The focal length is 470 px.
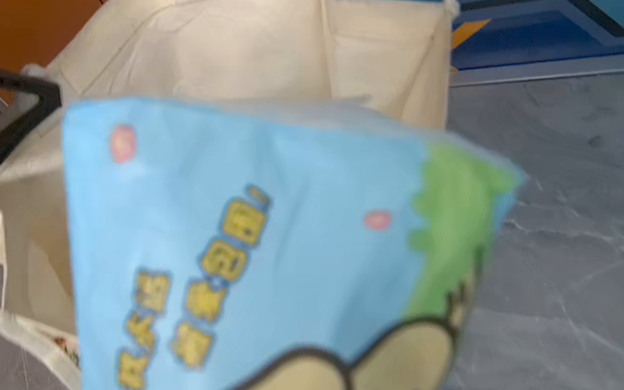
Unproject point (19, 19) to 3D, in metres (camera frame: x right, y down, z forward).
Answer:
(-0.410, -0.230, 0.598)

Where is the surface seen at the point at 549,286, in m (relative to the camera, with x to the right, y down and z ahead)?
(0.202, 0.074, 0.448)

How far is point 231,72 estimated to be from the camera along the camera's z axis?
0.390 metres

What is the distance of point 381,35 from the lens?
287 millimetres

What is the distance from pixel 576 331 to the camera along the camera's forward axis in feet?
1.400

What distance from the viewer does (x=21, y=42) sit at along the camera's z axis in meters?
0.635

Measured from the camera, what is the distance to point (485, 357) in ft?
1.408

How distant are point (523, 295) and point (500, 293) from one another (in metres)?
0.018

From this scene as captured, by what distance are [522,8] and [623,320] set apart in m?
0.298

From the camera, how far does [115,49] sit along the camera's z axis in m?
0.350

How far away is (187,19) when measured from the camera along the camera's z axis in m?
0.370

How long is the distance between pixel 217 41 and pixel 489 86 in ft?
1.087

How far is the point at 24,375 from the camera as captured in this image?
1.676 ft

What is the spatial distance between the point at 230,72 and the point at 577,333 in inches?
13.83
